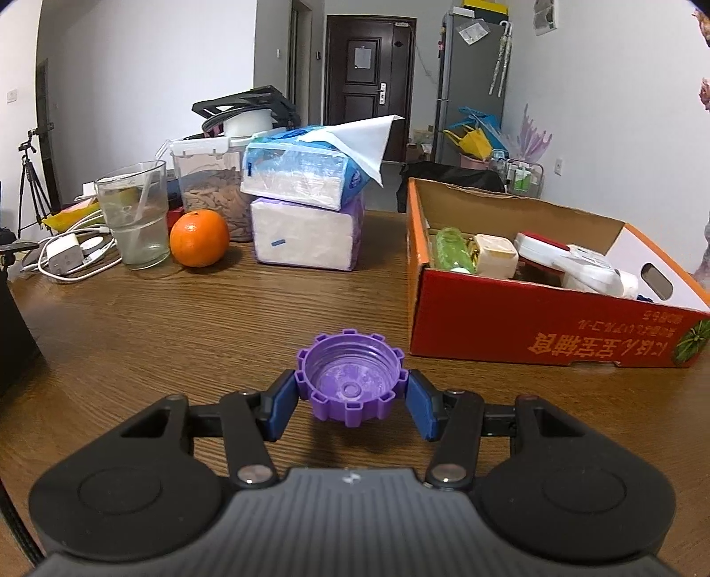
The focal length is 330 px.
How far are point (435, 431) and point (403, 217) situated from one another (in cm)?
38.8

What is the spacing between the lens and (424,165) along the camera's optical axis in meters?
1.320

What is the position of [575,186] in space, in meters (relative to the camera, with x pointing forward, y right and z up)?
(1.285, 1.073, 0.530)

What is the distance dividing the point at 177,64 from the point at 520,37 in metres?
2.734

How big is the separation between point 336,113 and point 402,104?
0.912 meters

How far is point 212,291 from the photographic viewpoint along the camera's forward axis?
0.287 meters

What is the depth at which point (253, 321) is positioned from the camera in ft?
0.836

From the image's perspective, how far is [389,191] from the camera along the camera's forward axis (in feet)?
9.977

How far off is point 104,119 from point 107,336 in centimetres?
343.7

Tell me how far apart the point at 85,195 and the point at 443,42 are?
2.873 metres

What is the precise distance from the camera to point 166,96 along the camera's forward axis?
6.850 feet

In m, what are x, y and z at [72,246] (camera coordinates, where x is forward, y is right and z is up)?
(0.299, -0.349, 0.062)

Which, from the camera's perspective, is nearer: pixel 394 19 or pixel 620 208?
pixel 620 208

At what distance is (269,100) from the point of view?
1.015 ft

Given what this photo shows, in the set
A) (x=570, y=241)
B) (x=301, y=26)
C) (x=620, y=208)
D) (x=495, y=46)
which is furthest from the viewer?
(x=301, y=26)

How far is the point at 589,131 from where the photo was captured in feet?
3.624

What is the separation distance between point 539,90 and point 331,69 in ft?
10.203

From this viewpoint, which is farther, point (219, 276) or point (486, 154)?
point (486, 154)

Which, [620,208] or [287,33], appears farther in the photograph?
[287,33]

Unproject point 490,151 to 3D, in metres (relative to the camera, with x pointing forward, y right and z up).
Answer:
(2.109, 0.994, 1.050)

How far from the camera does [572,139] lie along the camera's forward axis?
1274 mm

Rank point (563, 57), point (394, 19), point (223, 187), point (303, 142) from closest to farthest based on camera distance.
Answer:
point (303, 142)
point (223, 187)
point (563, 57)
point (394, 19)

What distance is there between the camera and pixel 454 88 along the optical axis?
7.529ft
